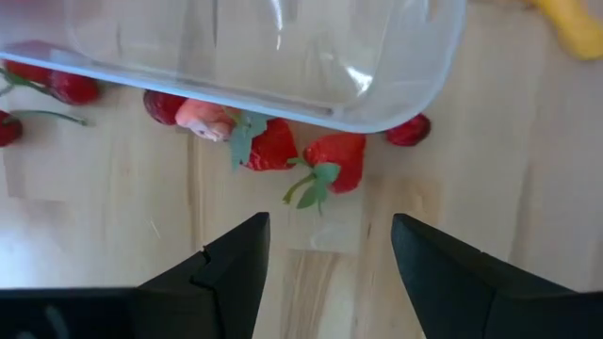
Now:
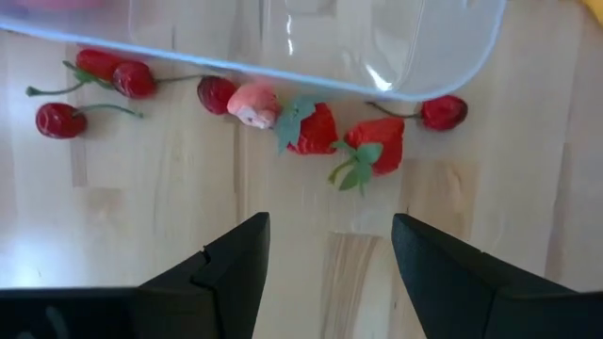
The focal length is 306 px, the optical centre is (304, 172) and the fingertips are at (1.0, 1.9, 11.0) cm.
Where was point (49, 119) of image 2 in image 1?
out of view
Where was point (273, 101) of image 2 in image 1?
[224, 113]
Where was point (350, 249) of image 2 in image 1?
[311, 265]
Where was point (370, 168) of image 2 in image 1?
[328, 187]
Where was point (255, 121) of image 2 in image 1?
[207, 134]
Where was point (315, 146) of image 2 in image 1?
[269, 163]
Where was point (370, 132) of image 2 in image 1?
[328, 150]
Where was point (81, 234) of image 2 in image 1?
[21, 245]
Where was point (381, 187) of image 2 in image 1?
[341, 205]
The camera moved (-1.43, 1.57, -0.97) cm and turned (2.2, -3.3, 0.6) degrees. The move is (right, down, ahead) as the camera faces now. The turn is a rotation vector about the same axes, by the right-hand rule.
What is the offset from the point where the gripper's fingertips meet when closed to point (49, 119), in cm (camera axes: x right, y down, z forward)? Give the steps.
Same point in image 1: out of view, so can't triangulate
Depth: about 18.5 cm
Right of the camera: about -15.6 cm
Down from the camera: about -3.2 cm
Offset = (right, down, depth) - fingertips = (-15.6, -3.2, 18.5) - (1.0, 1.9, 11.0) = (-16.6, -5.1, 7.5) cm
Between the fingers? no
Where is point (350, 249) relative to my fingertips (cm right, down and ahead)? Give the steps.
Same point in image 1: (311, 265)
Lens distortion: small
With the camera's turn undone = (311, 265) rotated by (-2.2, 3.3, -0.6) degrees = (330, 278)
Disparity in y = 278 - 249 = 29 px
Pixels from centre = 278 - 172 = 106 px
Depth = (focal length * move down - pixels from centre * move ahead) / disparity = (306 * 1.57 - 106 * (-0.97)) / 29 = (480.42 - (-102.82)) / 29 = 583.24 / 29 = 20.1 cm
Right of the camera = (x - centre x) * depth / focal length = (350 - 304) * 20.1 / 306 = 3.0 cm
Down from the camera = (y - centre y) * depth / focal length = (249 - 172) * 20.1 / 306 = 5.1 cm
Offset = (right, down, depth) - fingertips = (3.0, 5.1, 20.1) - (1.0, 1.9, 11.0) = (2.0, 3.2, 9.1) cm
Between the fingers? no
